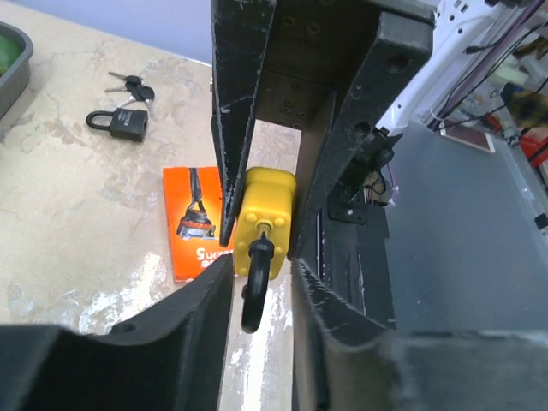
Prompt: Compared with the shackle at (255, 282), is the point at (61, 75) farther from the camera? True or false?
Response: True.

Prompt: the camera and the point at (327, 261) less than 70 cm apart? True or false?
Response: True.

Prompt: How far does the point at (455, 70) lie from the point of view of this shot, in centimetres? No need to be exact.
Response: 73 cm.

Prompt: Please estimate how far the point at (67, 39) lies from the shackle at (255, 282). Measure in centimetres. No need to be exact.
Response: 72 cm.

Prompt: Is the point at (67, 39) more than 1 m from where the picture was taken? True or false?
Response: False.

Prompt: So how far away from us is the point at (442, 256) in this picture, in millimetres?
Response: 583 mm.

